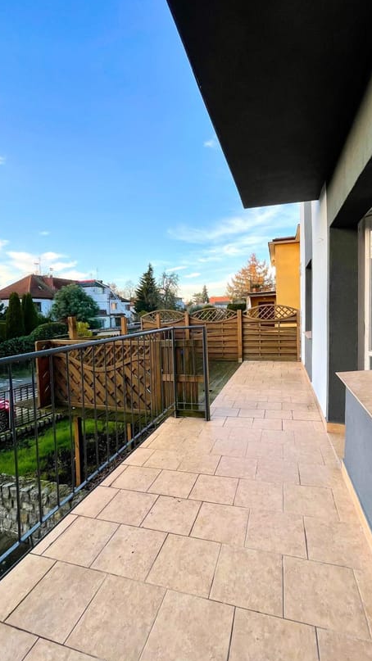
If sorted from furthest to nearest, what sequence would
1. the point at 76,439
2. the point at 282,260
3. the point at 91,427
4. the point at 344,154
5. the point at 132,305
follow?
the point at 132,305, the point at 282,260, the point at 91,427, the point at 76,439, the point at 344,154

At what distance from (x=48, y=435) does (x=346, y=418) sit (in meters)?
6.94

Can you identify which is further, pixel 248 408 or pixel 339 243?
pixel 248 408

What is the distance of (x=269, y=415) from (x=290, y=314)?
17.0 ft

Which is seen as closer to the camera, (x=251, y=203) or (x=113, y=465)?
(x=113, y=465)

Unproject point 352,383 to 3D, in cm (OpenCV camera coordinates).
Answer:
(105, 33, 189)

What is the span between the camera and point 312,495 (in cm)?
198

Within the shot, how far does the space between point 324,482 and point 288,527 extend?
0.61 meters

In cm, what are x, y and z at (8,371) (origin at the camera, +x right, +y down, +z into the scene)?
(-77, 18, 132)

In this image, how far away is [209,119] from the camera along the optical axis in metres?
2.22

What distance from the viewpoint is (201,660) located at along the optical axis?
104 cm

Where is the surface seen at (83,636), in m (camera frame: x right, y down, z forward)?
(-0.38, 1.13, 1.13)

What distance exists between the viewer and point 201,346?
3677mm

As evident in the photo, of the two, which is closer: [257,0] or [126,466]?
[257,0]

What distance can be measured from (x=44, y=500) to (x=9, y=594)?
140 inches

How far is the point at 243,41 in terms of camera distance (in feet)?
4.94

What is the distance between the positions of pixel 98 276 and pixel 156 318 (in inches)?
1233

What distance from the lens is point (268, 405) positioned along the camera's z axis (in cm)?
400

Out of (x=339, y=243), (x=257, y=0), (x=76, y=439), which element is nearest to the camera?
(x=257, y=0)

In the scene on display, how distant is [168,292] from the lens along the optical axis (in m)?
29.5

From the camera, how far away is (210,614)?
3.94 ft

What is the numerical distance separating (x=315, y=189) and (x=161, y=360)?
270cm

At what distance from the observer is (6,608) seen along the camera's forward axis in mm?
1250
